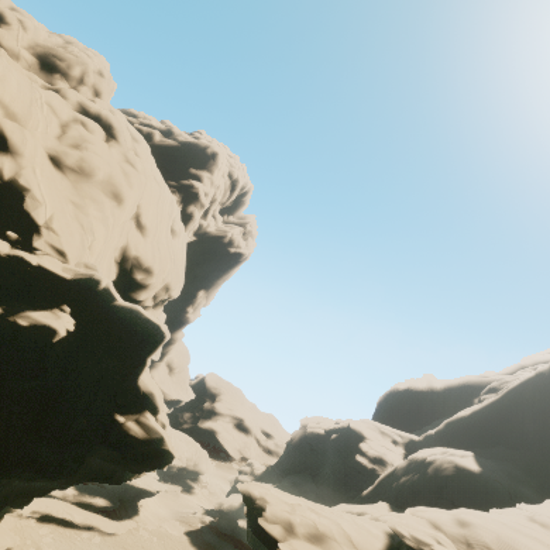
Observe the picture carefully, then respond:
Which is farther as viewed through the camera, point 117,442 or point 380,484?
point 380,484

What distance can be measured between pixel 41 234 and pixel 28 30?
81.9 ft

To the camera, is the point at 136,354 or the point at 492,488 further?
the point at 492,488

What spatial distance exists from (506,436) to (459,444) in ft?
18.7

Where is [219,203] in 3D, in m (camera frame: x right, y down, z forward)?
(-7.71, -9.50, 60.87)

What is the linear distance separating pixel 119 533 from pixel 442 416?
53.0 meters

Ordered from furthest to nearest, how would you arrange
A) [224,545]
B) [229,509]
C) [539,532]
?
[229,509], [224,545], [539,532]

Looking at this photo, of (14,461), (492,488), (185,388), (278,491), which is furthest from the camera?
(185,388)

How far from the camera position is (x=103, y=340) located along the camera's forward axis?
55.7ft

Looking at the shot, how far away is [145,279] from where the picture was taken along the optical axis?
93.7ft

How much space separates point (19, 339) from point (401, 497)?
4158cm

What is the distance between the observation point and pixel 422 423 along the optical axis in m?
75.1

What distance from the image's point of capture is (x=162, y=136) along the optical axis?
51.2 metres

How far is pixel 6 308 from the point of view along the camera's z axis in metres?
15.6

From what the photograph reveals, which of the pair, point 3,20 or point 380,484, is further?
point 380,484

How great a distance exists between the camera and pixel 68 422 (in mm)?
15693

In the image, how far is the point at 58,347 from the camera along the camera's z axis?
15.6 m

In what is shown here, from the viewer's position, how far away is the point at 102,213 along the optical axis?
76.4 feet

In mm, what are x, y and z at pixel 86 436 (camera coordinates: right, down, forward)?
(-6938, 5929, 15965)

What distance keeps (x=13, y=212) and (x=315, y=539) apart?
68.9 feet

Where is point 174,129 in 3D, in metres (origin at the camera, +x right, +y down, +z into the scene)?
(-11.94, -16.94, 52.76)

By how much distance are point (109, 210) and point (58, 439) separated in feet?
41.1

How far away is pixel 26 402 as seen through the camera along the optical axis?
50.9 ft
